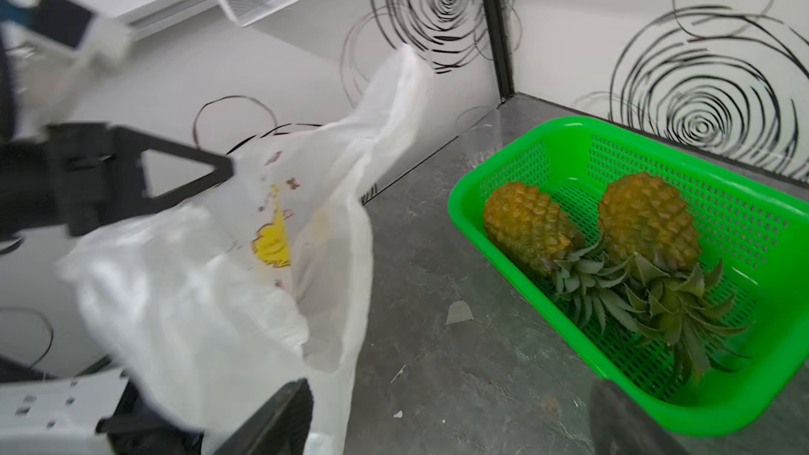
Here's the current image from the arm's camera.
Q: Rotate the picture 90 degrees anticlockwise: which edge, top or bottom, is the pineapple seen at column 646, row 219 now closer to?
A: Top.
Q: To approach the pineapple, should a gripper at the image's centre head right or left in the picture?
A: Right.
